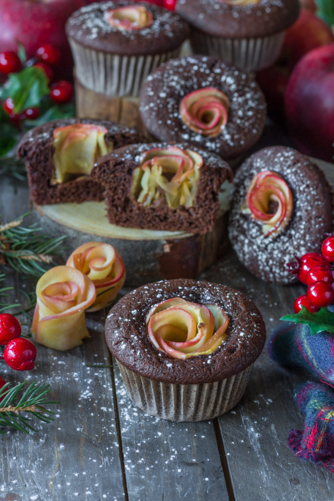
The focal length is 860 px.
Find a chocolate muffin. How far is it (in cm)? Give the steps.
Pixel: (188, 361)
Endpoints: (106, 339), (258, 355)
Size in the image = sqrt((258 - 106)^2 + (355 - 339)^2) = 153 px
Physical size: about 7.2 cm
Depth = focal length * physical size / size in the image = 860 * 7.2 / 153 = 40.5 cm
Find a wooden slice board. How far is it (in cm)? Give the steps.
Pixel: (134, 242)
Endpoints: (35, 217), (215, 260)
Size in the image = sqrt((215 - 35)^2 + (260 - 217)^2) = 185 px
Physical size: about 10.7 cm
Depth = focal length * physical size / size in the image = 860 * 10.7 / 185 = 49.7 cm
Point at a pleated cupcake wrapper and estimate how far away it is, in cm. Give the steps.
Pixel: (184, 396)
Endpoints: (128, 394), (240, 398)
Size in the image = sqrt((240 - 128)^2 + (398 - 394)^2) = 112 px
Physical size: about 5.3 cm
Depth = focal length * physical size / size in the image = 860 * 5.3 / 112 = 40.7 cm
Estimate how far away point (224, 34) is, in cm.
56.5
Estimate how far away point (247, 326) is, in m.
0.413
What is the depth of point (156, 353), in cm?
40.3
